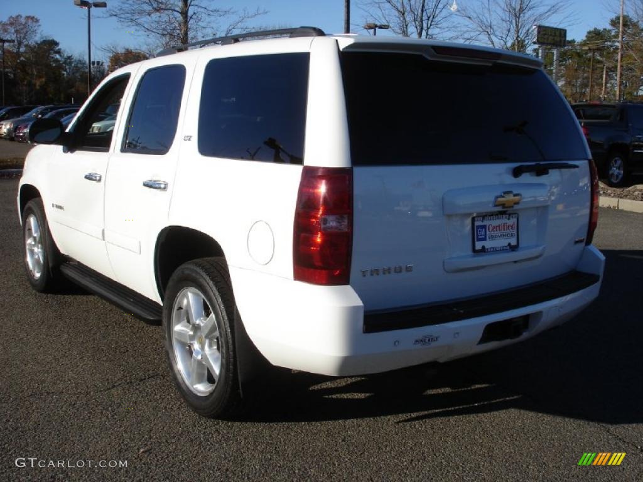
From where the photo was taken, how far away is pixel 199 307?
3684mm

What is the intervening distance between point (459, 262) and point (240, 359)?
1175mm

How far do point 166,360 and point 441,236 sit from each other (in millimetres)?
2007

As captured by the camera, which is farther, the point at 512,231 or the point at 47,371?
the point at 47,371

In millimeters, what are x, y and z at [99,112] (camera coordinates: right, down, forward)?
(-1711, -990, 5184)

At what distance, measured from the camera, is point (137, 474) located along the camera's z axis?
3.08 m

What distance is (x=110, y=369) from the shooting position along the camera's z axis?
4.27 metres

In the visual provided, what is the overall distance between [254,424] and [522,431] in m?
1.42

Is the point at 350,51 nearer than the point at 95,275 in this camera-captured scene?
Yes

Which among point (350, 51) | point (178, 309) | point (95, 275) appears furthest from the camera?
point (95, 275)

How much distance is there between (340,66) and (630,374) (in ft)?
9.34

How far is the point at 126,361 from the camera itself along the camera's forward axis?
441 centimetres

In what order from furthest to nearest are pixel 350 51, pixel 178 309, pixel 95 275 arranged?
pixel 95 275
pixel 178 309
pixel 350 51

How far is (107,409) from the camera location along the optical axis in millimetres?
3715

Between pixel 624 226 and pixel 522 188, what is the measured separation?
7.12 meters

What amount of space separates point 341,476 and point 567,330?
283cm

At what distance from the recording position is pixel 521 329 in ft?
11.4

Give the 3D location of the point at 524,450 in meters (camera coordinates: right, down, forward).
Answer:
(1.01, 1.05, 3.36)

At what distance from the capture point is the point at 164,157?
3943 millimetres

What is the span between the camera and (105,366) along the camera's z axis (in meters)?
4.33

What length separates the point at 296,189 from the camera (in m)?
3.00

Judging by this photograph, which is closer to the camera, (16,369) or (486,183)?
(486,183)

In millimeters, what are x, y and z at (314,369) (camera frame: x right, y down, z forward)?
(-30, 585, 3064)
